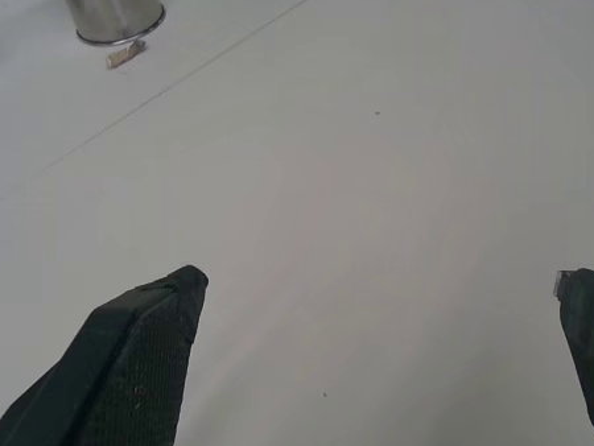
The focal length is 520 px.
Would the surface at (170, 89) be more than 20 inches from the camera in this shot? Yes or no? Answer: no
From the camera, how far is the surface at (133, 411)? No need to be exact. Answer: 0.07 meters
